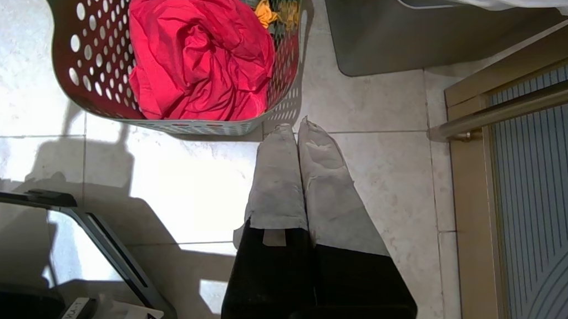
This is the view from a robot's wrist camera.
If I'm looking through this camera, how far away is point (503,3)? Use centimetres. A rough figure will do.
Answer:
40cm
If I'm looking through this camera, how far away is point (182,153)? Use centimetres. A rough figure will do.
Answer:
66cm
If I'm looking through this camera, how far away is point (272,70)? Use centimetres. A rough figure will do.
Answer:
61cm
